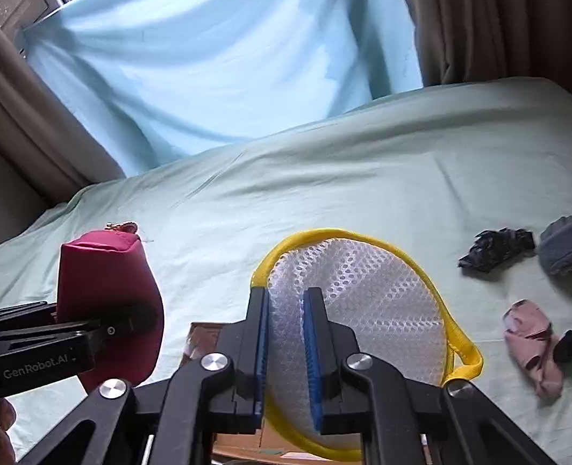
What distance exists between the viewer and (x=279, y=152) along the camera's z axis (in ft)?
2.273

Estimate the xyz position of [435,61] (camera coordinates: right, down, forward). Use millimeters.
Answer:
(351, -392, 636)

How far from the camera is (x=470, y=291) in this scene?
1.320ft

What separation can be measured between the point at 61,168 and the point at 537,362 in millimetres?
1402

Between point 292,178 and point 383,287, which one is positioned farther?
point 292,178

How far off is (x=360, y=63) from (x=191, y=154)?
2.246 feet

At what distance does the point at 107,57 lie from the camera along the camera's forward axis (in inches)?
33.91

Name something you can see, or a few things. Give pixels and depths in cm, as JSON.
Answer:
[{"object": "yellow-rimmed scrubber", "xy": [364, 310], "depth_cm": 14.8}]

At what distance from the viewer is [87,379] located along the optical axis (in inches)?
6.10

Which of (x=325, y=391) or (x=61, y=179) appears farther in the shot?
(x=61, y=179)

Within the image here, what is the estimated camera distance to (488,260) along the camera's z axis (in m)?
0.394

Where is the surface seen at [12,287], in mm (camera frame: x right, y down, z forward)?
(-852, 189, 759)

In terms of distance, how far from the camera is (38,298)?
2.449 feet

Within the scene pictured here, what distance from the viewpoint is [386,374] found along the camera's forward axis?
0.247 feet

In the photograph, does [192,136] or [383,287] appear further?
[192,136]

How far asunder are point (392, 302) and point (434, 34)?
2.218ft

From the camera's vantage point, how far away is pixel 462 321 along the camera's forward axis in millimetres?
384

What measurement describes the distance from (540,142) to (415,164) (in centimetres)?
26.4
